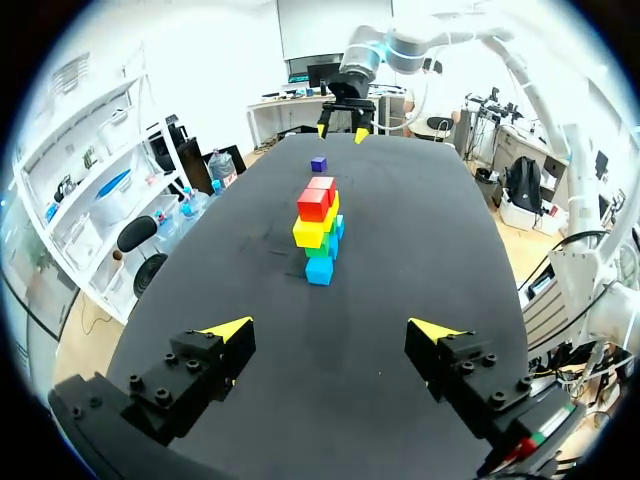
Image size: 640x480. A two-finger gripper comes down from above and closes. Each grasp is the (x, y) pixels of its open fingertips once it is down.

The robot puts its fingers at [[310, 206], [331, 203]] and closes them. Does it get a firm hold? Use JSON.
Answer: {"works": false, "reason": "too_narrow"}

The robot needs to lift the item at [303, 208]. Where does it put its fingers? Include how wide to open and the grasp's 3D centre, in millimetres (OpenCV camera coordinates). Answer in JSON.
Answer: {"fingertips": [[289, 222], [345, 196]], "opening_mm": 88, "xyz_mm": [-14, -47, 276]}

